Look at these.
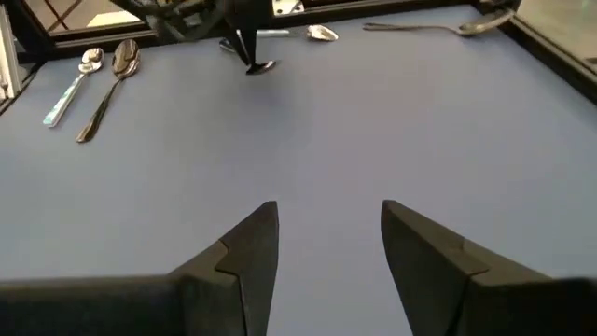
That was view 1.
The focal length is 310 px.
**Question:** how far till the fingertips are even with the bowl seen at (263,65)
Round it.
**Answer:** 36 cm

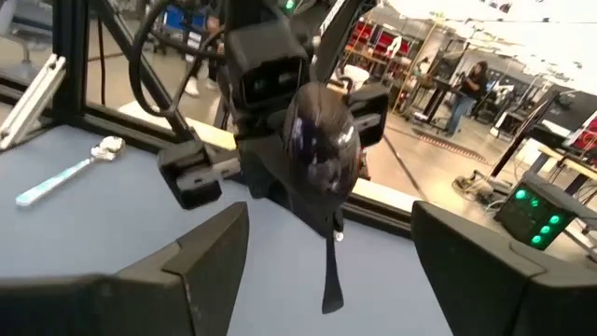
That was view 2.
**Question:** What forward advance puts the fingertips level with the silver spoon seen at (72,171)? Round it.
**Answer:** 27 cm

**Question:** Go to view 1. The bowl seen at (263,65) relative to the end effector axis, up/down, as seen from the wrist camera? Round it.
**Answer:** up by 4 cm

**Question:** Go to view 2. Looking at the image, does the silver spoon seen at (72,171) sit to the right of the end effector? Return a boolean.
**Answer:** false

